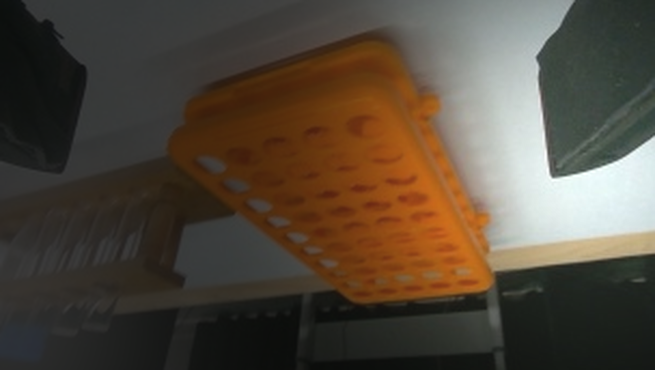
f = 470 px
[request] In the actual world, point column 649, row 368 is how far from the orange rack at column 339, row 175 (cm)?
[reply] 186 cm
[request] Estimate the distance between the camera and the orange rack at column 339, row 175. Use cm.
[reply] 25 cm
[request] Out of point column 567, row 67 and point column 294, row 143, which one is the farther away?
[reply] point column 294, row 143
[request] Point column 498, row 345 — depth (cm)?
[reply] 157 cm
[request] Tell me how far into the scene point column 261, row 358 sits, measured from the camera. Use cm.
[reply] 246 cm
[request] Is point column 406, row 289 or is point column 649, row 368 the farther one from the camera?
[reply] point column 649, row 368
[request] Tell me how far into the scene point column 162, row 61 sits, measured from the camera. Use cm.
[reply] 26 cm
